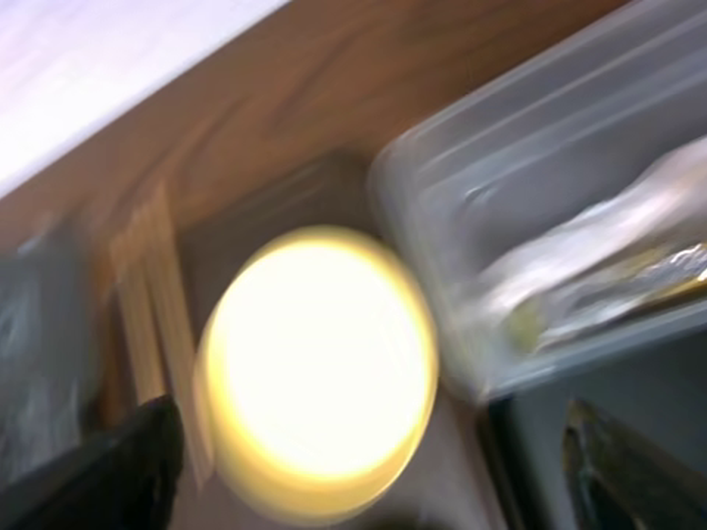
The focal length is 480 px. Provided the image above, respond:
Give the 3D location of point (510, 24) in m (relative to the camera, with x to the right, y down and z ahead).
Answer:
(0.110, -0.169, 0.330)

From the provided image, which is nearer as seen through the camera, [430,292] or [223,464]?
[430,292]

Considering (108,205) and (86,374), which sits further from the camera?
(108,205)

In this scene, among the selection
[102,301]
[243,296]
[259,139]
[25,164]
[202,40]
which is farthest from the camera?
[25,164]

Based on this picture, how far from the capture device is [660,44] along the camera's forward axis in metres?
0.285

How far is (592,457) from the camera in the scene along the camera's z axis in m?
0.075

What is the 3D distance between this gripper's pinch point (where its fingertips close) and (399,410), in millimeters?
243

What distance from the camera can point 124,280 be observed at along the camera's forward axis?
0.469 metres

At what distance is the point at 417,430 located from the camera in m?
0.310

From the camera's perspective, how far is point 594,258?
0.882ft

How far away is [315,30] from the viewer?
0.405m

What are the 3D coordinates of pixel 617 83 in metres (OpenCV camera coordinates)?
(0.166, -0.114, 0.293)

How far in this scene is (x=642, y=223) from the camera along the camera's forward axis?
26.2 centimetres

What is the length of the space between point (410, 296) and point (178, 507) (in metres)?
0.272

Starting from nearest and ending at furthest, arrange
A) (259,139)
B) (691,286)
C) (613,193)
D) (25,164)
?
(691,286)
(613,193)
(259,139)
(25,164)

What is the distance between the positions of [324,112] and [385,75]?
2.24 inches

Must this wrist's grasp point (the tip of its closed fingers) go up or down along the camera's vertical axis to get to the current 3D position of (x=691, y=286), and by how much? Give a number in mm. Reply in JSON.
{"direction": "up", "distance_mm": 23}

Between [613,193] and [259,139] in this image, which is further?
[259,139]

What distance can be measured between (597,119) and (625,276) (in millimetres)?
103

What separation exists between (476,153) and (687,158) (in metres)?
0.123

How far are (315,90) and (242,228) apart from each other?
13.2 cm

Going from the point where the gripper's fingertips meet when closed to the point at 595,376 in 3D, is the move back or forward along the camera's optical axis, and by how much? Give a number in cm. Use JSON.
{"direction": "forward", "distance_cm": 18.5}

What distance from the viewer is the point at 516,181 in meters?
0.312

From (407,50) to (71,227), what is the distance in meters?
0.360

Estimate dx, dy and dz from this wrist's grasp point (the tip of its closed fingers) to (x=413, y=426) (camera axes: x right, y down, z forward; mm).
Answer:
(37, 72, 220)

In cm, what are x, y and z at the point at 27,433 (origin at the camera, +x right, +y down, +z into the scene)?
(-26.1, 13.5, 38.7)

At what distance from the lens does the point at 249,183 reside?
0.416 m
